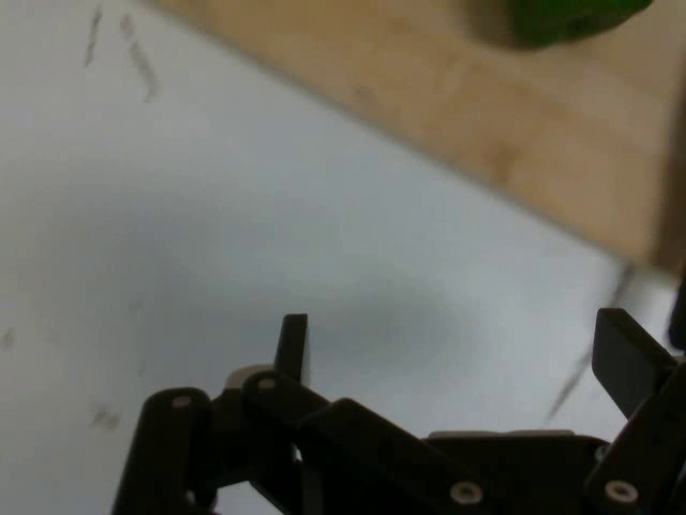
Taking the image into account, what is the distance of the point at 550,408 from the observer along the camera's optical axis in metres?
0.29

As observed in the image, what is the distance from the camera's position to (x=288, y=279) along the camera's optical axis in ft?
1.00

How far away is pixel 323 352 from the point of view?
0.30 metres

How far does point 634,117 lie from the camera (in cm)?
30.4

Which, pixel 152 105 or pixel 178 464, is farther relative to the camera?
pixel 152 105

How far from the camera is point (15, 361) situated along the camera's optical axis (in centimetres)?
30.5

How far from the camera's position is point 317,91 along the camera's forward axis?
31.2cm

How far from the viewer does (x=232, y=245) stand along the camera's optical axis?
1.008 ft

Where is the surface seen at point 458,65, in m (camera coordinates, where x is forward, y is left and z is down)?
(0.309, -0.054, -0.091)

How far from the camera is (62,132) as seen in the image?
317mm

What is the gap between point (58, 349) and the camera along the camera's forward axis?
12.02 inches

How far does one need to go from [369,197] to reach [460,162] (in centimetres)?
4.6

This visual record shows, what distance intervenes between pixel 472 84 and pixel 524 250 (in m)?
0.08

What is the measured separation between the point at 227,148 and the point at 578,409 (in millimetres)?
202

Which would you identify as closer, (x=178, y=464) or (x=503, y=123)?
(x=178, y=464)

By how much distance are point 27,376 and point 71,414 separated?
2.8cm

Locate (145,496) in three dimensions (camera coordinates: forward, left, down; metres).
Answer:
(0.101, 0.031, 0.037)

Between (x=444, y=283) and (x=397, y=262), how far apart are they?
0.02m

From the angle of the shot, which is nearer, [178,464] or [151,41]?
[178,464]

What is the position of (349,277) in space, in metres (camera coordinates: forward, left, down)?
(0.303, -0.003, 0.010)

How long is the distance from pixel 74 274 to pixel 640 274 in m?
0.26
